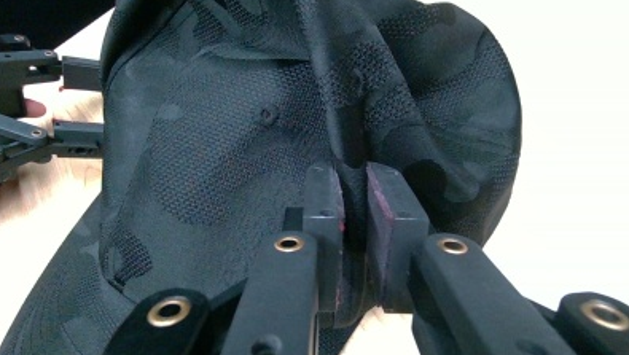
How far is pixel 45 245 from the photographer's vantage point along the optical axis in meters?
0.222

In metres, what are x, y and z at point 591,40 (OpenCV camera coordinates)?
(0.144, -0.071, 0.176)

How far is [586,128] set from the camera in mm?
152

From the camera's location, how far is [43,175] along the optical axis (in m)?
0.256

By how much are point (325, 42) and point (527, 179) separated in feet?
0.382

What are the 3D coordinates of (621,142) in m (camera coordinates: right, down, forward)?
(0.132, -0.015, 0.144)

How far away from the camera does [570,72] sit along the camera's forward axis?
0.554ft

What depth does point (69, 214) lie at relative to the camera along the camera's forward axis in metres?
0.229

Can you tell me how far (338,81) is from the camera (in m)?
0.085

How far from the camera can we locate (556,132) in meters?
0.155

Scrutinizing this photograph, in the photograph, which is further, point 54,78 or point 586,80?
point 54,78

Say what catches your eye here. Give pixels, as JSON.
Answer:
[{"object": "cap", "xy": [289, 109]}]

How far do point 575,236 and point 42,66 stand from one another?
325 mm

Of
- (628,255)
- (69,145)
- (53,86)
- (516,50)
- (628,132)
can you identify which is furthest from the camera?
(53,86)

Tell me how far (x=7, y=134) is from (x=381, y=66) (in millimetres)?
218

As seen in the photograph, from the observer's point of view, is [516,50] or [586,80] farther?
[516,50]

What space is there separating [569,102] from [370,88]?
0.428ft

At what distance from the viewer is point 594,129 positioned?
0.495 feet
